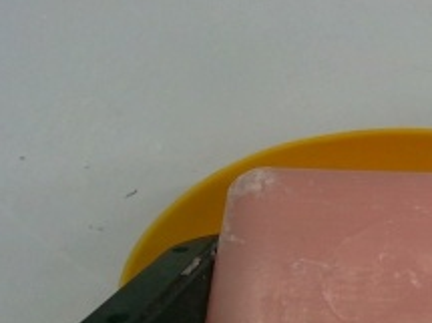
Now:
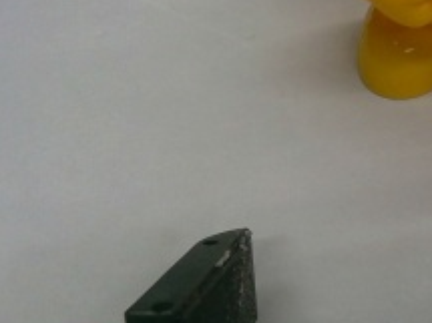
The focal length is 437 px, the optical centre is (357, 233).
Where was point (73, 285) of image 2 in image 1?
out of view
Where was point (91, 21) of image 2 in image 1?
out of view
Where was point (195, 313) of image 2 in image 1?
on the gripper
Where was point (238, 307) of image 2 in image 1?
on the gripper
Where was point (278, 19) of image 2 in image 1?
hidden
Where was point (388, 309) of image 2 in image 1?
out of view
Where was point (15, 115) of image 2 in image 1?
out of view
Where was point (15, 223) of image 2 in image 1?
out of view
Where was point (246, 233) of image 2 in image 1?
on the gripper
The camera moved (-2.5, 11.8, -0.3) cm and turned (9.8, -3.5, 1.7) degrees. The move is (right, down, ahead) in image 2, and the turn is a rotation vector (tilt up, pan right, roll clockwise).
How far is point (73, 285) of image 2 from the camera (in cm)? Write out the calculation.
Match in image 1: out of view, so can't triangulate
Estimated depth: about 10.7 cm
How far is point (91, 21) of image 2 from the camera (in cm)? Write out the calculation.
Match in image 1: out of view, so can't triangulate
Estimated depth: about 15.4 cm
